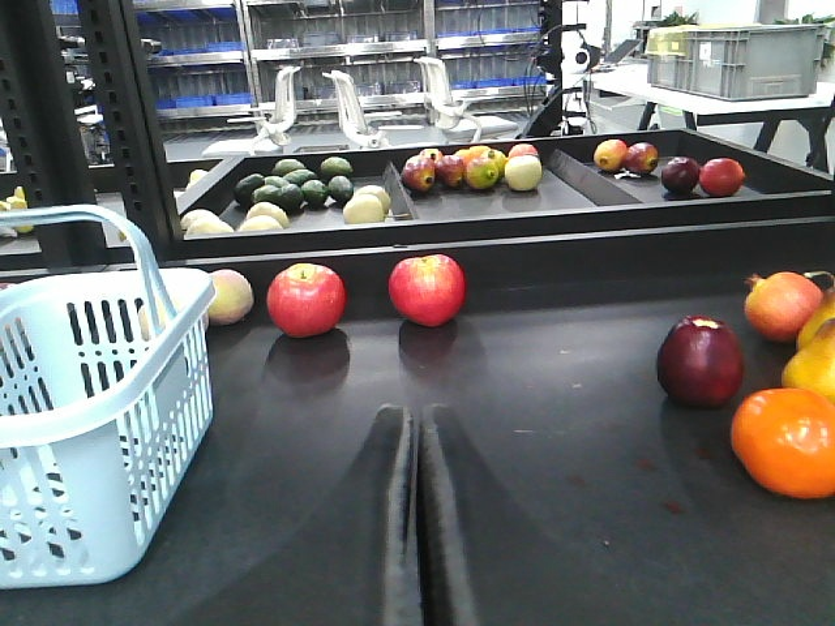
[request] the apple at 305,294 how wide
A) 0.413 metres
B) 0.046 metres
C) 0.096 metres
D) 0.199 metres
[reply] C
